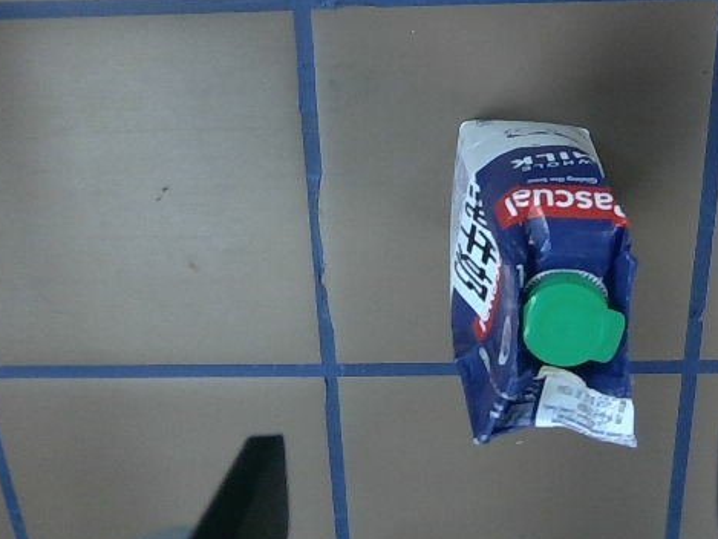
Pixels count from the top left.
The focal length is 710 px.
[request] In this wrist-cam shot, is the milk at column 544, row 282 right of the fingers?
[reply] yes
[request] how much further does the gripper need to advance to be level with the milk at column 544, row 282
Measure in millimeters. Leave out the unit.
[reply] 89
